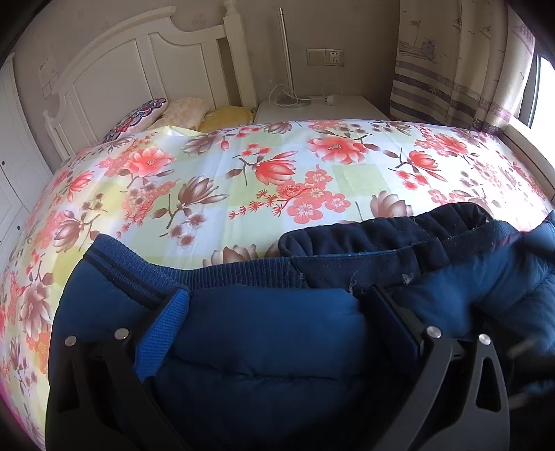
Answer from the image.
Say which is nearer to the lens: the nightstand at column 319, row 107 or the blue padded jacket at column 271, row 353. Tell me briefly. Answer: The nearer one is the blue padded jacket.
between the ribbed hem at column 242, row 271 and the floral sheet at column 242, row 173 which is further from camera
Tell me briefly. Answer: That would be the floral sheet.
how far the blue padded jacket at column 271, row 353 from the floral sheet at column 242, row 173
Measure in inches. Tell me briefly. Answer: Somewhere around 8.3 inches.
